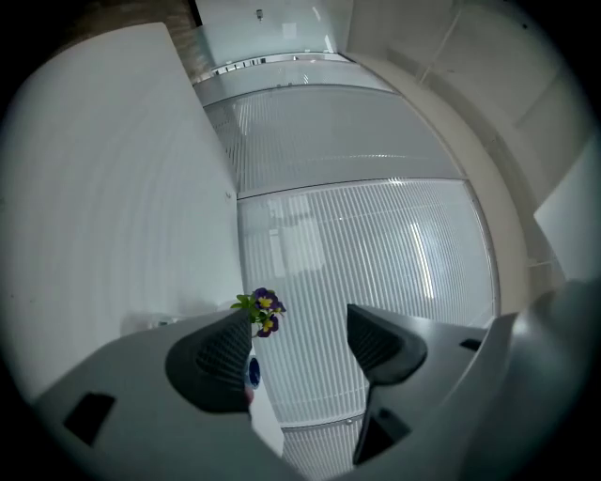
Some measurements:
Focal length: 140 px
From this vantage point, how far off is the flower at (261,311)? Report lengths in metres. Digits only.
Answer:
0.261
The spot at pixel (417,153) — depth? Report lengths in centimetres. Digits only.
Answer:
63.3
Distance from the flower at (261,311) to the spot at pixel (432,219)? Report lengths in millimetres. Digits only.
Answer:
812
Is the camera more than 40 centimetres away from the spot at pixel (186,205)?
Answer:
no
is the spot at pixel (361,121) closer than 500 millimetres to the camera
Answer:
no
